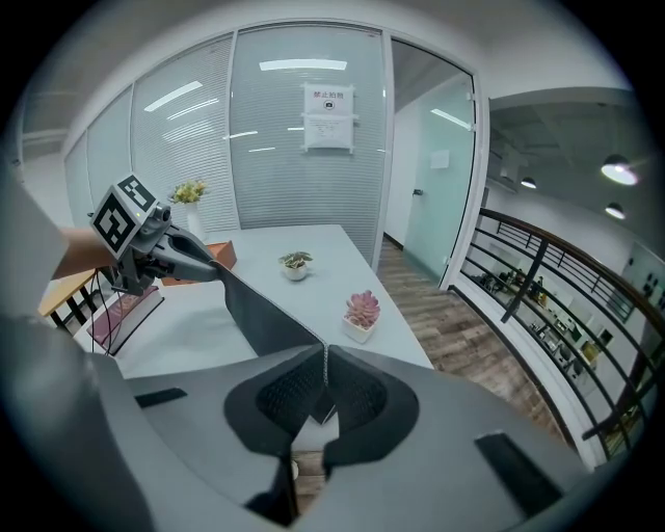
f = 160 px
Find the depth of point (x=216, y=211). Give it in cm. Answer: 100.3 cm
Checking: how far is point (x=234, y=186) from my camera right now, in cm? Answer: 94.5 cm
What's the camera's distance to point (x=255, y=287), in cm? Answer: 39.7 cm
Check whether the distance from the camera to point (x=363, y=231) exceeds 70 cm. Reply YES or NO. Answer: YES
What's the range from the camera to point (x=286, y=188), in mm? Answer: 1010 mm
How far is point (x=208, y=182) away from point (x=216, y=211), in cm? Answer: 22.7 cm
